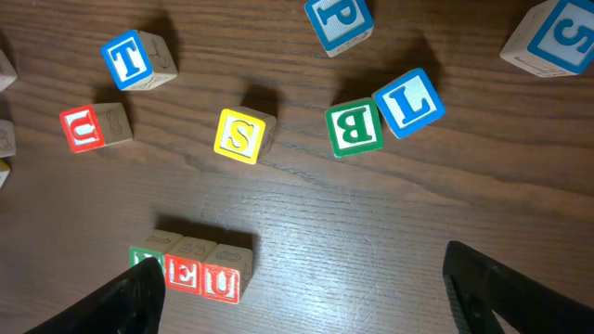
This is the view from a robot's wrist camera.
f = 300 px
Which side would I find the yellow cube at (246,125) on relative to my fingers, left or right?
Left
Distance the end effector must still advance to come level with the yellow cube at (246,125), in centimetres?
11.1 centimetres
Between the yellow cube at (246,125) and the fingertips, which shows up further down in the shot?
The fingertips
